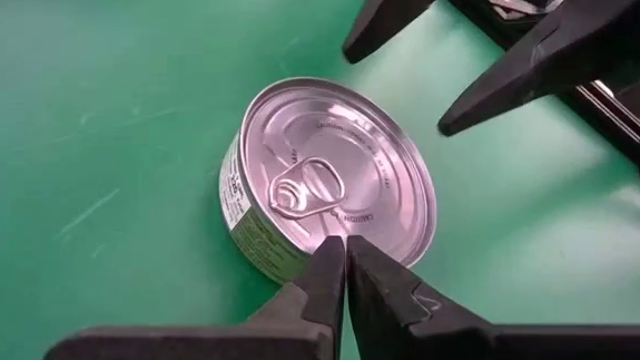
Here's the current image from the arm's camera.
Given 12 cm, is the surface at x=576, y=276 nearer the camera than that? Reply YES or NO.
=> NO
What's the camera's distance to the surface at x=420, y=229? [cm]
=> 13.2 cm
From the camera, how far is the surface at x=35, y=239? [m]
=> 0.103 m
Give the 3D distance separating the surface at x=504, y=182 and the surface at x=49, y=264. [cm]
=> 25.7 cm
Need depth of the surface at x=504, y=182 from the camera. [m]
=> 0.252 m
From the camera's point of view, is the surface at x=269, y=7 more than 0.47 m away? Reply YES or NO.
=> NO
